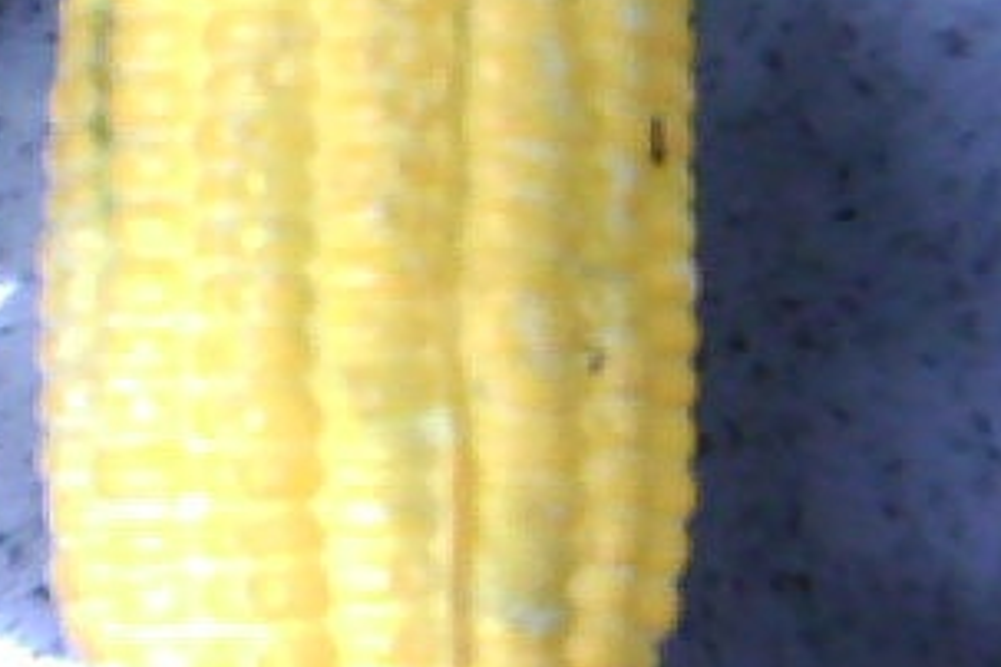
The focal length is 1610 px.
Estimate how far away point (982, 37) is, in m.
0.170
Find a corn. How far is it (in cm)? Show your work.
Position in the image: (368, 275)
Endpoints: (44, 432), (688, 432)
Span in pixels = 688 - 44 = 644 px
Actual span ≈ 4.2 cm
Distance = focal length · actual span / span in pixels = 1610 · 4.2 / 644 = 10.5 cm
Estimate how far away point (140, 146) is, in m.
0.102
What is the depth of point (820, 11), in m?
0.172
